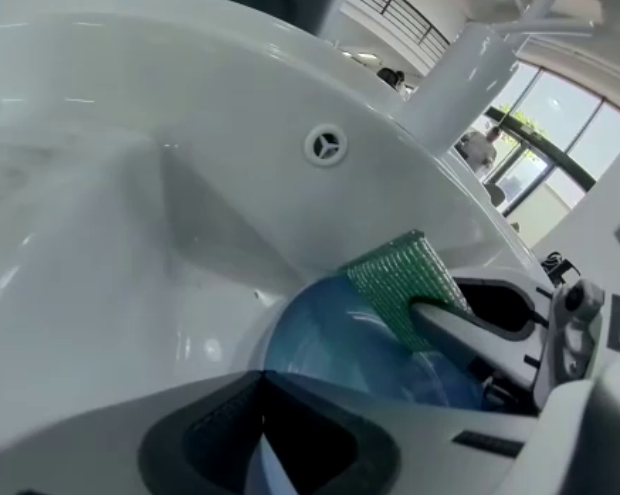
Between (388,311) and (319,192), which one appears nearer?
(319,192)

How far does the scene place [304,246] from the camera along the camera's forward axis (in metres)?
0.18

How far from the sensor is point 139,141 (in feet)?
0.29

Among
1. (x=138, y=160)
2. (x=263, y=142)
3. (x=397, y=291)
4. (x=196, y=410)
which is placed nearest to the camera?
(x=196, y=410)

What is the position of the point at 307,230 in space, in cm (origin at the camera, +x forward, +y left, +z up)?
(17.5, 0.2, 1.4)

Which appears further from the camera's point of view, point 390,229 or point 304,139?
point 390,229

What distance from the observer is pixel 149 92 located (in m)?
0.08

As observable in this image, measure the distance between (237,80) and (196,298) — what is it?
0.15 metres

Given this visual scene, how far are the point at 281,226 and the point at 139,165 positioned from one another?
4.19 inches

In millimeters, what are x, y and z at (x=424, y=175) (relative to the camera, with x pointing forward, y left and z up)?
(171, -96, 60)

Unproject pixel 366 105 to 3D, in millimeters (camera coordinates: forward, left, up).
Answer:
(129, -40, 91)

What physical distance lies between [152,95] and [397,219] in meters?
0.20

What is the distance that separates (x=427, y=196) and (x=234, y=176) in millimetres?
162

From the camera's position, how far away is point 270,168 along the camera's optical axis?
134mm

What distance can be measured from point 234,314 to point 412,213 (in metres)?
0.18

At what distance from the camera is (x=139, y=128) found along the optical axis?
0.290 ft

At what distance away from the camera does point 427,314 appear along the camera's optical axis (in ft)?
0.49

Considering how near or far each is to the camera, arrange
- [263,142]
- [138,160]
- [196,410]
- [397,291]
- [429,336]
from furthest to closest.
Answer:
1. [397,291]
2. [429,336]
3. [263,142]
4. [138,160]
5. [196,410]

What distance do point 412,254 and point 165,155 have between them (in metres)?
0.17

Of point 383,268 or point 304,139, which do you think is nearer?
point 304,139

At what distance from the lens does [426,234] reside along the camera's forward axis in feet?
0.70

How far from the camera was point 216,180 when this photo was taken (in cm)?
12.7

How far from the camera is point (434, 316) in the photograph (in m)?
0.14
